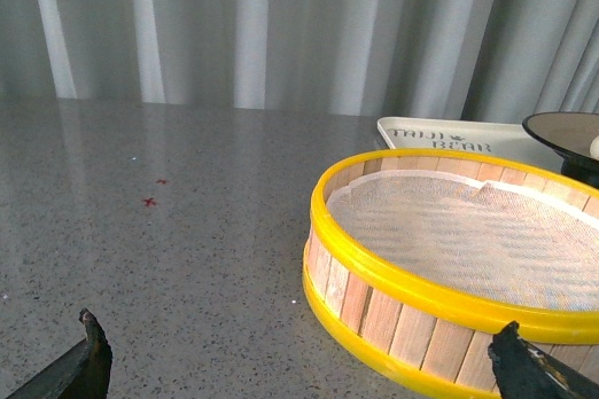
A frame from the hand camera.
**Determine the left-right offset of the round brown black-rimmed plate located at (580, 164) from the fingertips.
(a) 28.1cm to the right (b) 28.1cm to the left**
(a)

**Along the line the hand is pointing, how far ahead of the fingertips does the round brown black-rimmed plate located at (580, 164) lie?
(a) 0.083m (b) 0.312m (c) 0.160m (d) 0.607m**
(b)

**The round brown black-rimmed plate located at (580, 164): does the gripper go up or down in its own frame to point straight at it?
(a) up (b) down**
(b)

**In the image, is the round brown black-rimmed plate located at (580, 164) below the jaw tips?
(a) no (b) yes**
(a)

